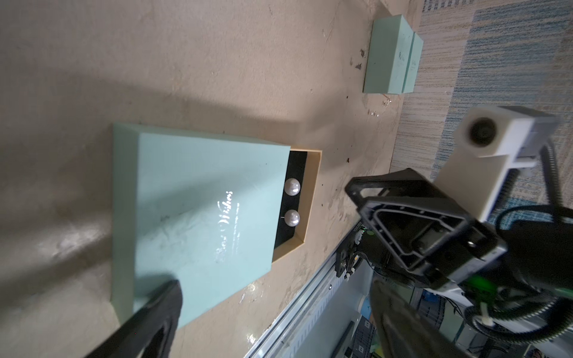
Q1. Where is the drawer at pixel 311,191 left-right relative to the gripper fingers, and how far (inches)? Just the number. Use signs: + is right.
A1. 1.3

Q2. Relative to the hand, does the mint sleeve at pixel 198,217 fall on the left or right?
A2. left

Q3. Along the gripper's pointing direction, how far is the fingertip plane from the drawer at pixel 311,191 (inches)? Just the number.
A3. 4.1

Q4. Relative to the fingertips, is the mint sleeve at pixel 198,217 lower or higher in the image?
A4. higher

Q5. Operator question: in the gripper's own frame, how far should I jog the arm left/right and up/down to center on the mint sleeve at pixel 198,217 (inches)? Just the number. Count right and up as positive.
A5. -1.4, 1.2

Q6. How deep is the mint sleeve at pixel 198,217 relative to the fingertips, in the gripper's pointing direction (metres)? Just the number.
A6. 0.012

